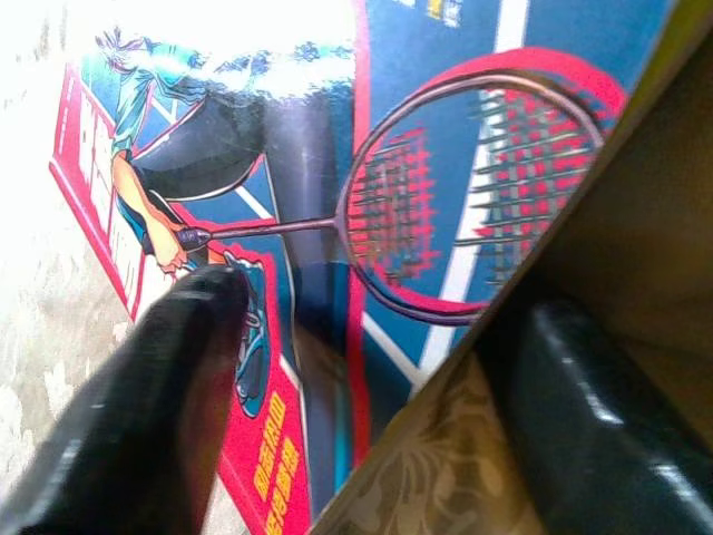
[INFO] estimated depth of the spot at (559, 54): 6 centimetres
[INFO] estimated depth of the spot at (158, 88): 13 centimetres
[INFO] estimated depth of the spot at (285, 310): 11 centimetres
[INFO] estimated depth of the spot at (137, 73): 14 centimetres
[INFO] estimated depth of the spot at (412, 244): 8 centimetres
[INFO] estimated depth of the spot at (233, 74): 11 centimetres
